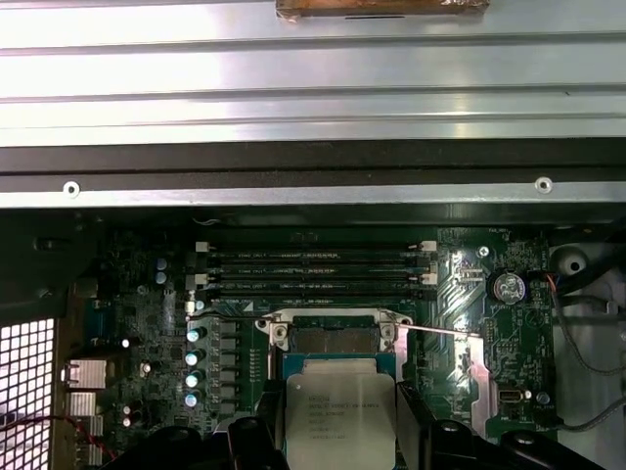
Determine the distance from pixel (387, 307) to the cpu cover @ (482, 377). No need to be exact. 7 cm.
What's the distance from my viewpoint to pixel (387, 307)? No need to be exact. 25 cm.
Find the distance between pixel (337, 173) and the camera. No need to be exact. 11 cm.
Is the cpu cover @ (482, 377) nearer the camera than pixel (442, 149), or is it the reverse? Pixel (442, 149).
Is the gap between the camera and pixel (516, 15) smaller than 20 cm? No.
